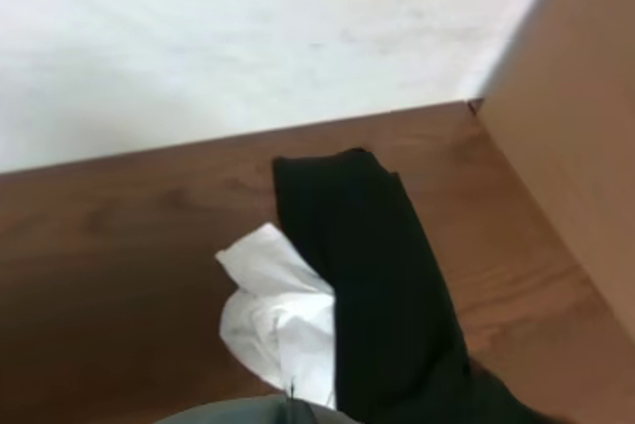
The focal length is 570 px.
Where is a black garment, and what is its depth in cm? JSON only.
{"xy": [412, 389], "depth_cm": 52.3}
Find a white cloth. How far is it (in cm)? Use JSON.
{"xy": [276, 318], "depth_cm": 57.5}
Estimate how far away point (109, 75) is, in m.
0.58
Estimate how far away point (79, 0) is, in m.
0.50
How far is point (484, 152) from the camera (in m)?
0.78
